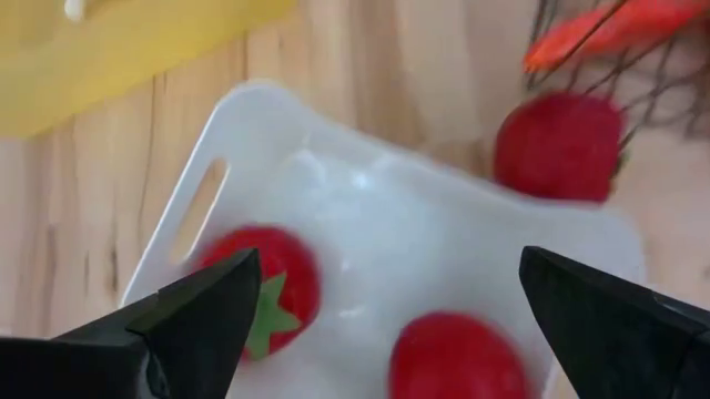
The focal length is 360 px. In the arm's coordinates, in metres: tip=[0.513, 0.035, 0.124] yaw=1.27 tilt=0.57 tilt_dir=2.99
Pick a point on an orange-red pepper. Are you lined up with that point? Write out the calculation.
Orange-red pepper: pixel (647, 20)
Going straight down, the gripper lands at: (394, 273)
Gap right in the image ≈ 0.147 m
Gap up in the image ≈ 0.138 m
Image right, in the arm's axes = (cos(yaw), sin(yaw)) = (cos(1.27), sin(1.27)) = (0.296, 0.955)
Image up, in the arm's axes = (-sin(yaw), cos(yaw)) = (-0.955, 0.296)
Move = gap right × image right + gap up × image up = 0.147 × (0.296, 0.955) + 0.138 × (-0.955, 0.296) = (-0.088, 0.181) m
Goal = tip + move = (0.513, 0.035) + (-0.088, 0.181) = (0.425, 0.216) m
Length of the move = √((-0.088)² + 0.181²) = 0.201 m
Lined up (within 0.02 m)? 0.201 ≥ 0.02, so no
